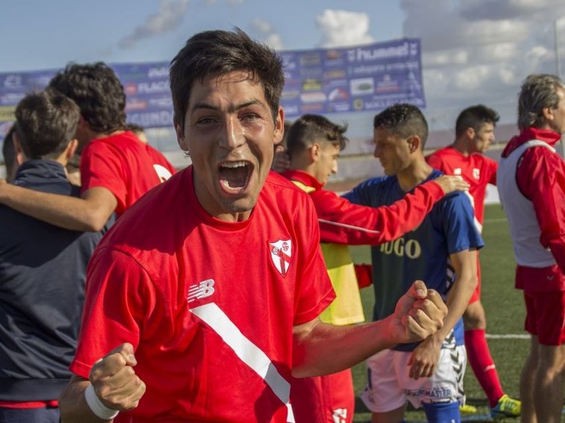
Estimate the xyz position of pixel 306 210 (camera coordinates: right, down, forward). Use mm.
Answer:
(77, -2, 2643)

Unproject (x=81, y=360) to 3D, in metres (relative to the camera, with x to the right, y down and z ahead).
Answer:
(-0.52, 0.39, 2.10)

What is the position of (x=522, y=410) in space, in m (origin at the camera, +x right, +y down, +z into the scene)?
(1.62, 1.35, 5.54)

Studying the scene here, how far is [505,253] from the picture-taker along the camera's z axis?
17052 mm

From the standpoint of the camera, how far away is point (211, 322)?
90.1 inches

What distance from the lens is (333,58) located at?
3150cm

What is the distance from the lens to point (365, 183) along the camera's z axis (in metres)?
5.24

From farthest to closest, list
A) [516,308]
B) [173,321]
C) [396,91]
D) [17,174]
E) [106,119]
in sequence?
[396,91] → [516,308] → [106,119] → [17,174] → [173,321]

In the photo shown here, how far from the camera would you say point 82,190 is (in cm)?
406

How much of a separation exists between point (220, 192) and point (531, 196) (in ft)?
11.0

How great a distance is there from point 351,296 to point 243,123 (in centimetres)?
248

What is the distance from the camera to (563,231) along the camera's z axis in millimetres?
4926

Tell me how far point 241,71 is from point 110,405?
984 mm

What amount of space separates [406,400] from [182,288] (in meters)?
2.87

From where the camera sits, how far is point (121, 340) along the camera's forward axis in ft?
7.02

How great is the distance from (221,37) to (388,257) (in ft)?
8.78

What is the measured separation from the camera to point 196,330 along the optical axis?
7.47 ft

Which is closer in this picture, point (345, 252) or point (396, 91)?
point (345, 252)

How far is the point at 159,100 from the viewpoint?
3077cm

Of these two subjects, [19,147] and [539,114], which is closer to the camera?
[19,147]

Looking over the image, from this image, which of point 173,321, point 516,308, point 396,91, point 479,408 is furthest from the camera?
point 396,91

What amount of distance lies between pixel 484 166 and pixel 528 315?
10.5ft

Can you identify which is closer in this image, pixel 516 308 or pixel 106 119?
pixel 106 119
